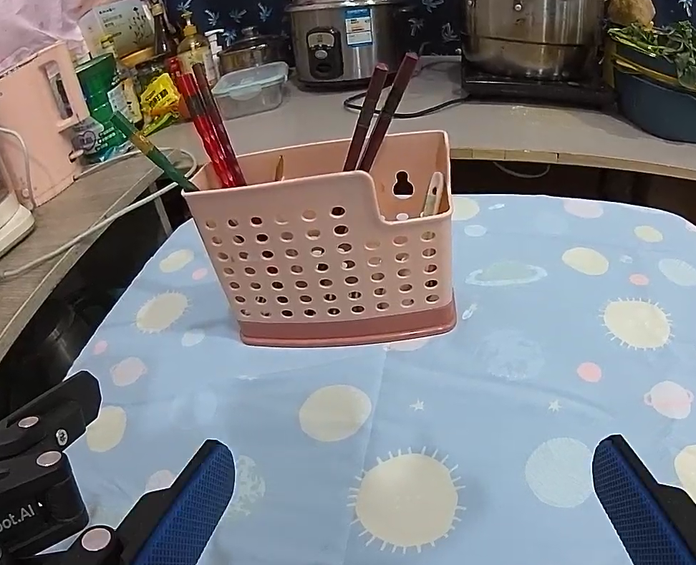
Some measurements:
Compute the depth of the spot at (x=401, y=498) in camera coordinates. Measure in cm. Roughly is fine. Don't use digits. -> Twenty-four centimetres
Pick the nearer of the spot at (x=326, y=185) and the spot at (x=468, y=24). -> The spot at (x=326, y=185)
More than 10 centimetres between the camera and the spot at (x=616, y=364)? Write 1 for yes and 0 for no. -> 1
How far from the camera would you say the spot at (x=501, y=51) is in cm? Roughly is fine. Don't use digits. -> Sixty-six centimetres
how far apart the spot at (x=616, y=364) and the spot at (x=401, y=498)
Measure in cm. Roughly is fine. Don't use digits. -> Nineteen centimetres
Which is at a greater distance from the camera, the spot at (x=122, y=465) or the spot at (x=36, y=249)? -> The spot at (x=36, y=249)
